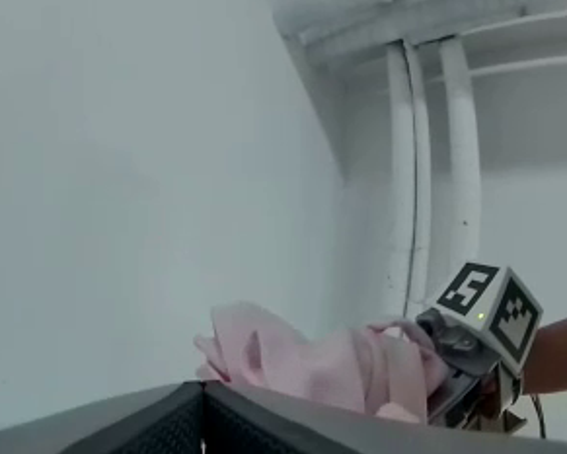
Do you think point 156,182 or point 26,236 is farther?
point 156,182

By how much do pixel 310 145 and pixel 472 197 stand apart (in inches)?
22.29

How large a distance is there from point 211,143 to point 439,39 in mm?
894

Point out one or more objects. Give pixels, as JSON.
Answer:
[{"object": "pink cloth", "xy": [310, 365]}]

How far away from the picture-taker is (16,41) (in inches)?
13.63

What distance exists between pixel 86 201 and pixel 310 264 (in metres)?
0.808

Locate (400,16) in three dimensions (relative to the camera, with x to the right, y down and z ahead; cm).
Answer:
(42.7, -69.9, 89.9)

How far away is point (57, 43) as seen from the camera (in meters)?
0.410

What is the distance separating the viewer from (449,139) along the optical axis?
3.264 feet

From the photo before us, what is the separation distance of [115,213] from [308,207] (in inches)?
27.86

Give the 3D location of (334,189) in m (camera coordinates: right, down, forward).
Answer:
(0.210, -0.152, 1.243)

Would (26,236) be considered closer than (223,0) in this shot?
Yes

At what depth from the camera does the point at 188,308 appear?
0.666 meters

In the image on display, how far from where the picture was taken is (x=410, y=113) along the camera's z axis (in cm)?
98.9

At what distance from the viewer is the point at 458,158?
35.00 inches

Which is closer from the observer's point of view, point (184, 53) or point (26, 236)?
point (26, 236)

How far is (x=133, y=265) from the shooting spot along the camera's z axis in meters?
0.553

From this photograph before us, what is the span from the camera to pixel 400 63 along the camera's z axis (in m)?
1.018
